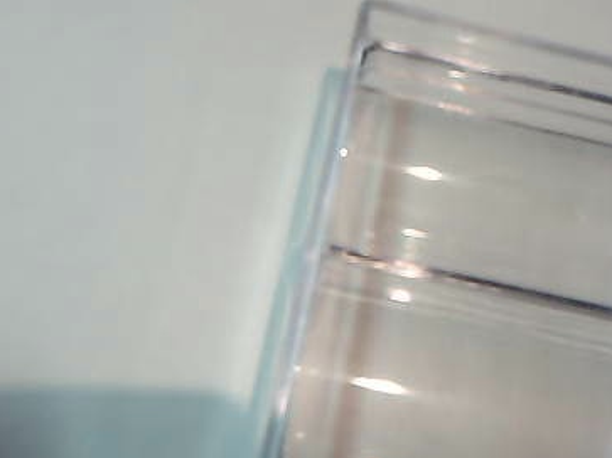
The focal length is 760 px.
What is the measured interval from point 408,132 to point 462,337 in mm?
43

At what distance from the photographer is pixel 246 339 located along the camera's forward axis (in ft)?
0.467

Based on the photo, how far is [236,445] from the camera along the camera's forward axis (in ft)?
0.449

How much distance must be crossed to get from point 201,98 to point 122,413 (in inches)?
2.46

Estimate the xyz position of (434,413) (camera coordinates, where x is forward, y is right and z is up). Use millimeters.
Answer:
(140, 24, -35)

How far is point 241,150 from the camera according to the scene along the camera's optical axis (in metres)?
0.152

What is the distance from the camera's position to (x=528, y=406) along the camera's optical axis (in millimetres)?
141

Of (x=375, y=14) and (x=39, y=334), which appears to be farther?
(x=375, y=14)

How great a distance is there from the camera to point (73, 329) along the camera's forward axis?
141 millimetres

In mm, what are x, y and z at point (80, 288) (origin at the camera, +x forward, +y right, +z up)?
(143, -41, -11)

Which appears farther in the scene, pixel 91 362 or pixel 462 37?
pixel 462 37

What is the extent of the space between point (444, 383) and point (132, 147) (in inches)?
2.95

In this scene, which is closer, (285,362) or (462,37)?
(285,362)

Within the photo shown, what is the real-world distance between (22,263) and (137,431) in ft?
0.123

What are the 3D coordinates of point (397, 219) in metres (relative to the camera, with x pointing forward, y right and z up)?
(0.150, 0.018, 0.002)

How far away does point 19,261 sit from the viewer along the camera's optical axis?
14.4 cm

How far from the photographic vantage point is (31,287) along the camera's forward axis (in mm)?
143

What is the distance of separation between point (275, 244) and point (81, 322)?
0.038 m

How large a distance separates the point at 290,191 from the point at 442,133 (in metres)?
0.033

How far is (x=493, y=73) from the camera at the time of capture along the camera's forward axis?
16.0 cm

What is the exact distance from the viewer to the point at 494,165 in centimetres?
15.4
